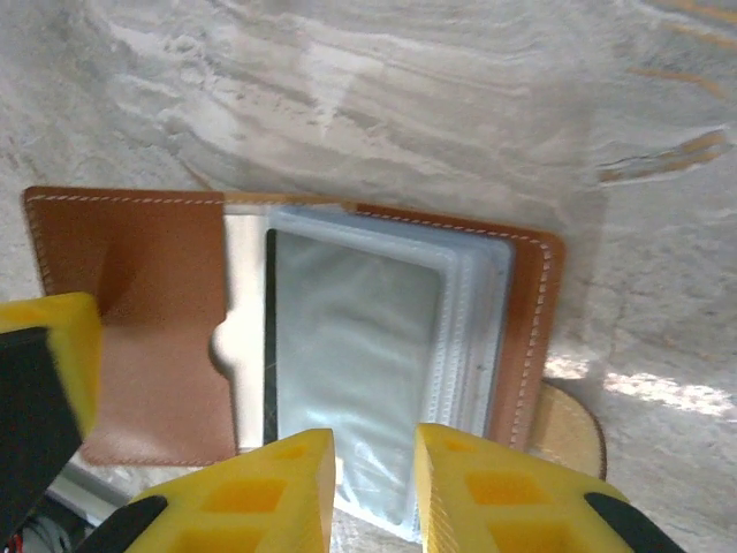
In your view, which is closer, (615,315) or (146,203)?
(615,315)

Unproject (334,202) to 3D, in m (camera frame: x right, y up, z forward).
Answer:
(-0.011, 0.023, 0.136)

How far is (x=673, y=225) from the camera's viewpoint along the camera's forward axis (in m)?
0.098

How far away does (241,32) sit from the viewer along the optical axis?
5.32 inches

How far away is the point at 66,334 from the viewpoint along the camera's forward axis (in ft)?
0.365

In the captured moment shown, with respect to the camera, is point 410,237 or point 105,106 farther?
point 105,106

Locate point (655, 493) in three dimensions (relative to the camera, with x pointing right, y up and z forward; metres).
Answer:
(0.075, -0.057, 0.117)

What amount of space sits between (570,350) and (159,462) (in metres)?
0.151

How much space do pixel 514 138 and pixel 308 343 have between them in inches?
3.05

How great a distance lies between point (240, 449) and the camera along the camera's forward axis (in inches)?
6.48

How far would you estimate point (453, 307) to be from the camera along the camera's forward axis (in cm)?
10.6

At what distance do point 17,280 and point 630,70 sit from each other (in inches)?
11.40

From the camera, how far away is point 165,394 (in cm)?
15.7

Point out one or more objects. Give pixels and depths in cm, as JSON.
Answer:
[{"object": "grey-blue credit card", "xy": [351, 346], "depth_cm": 12.1}]

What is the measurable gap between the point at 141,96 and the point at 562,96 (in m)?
0.142

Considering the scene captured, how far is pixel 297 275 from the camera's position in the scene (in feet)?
0.409

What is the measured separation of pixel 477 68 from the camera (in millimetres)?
108

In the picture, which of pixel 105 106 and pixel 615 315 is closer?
pixel 615 315
